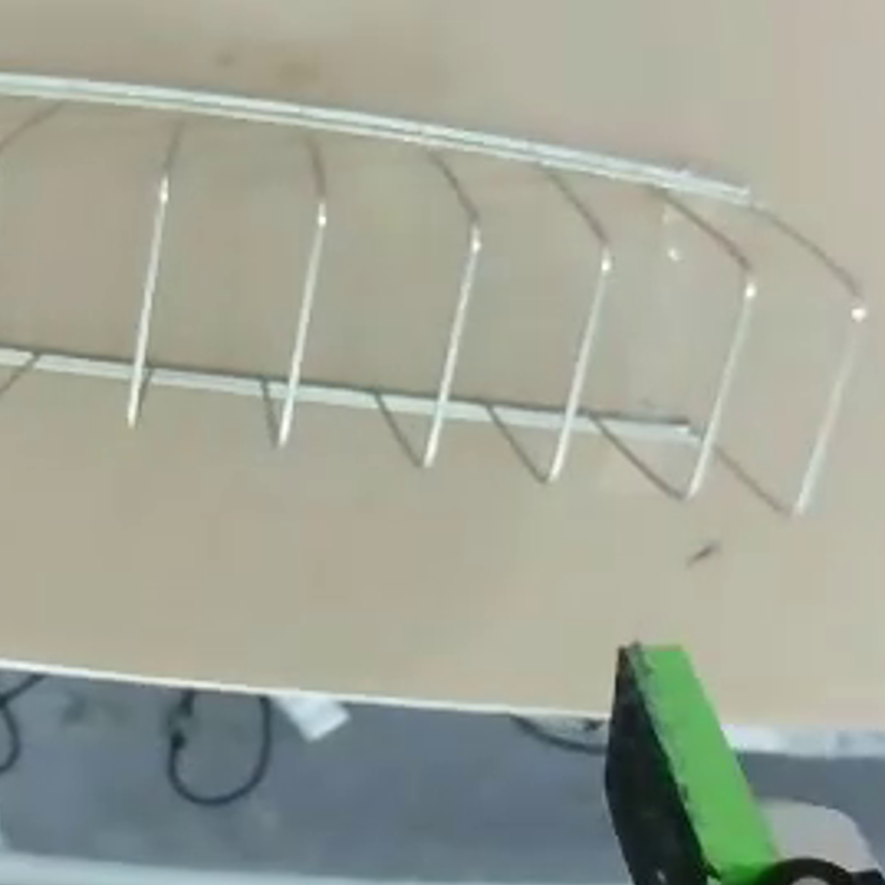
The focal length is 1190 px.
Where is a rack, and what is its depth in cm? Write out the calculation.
Location: (544, 218)
Opposite edges: (266, 432), (307, 106)
Size in pixels = sqrt((307 - 266)**2 + (432 - 106)**2) = 329 px
Actual size ~ 10.9 cm
Depth = focal length * actual size / size in pixels = 1190 * 10.9 / 329 = 39.4 cm
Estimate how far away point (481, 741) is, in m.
1.56
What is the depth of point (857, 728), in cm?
45.4
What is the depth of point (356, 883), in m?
1.63
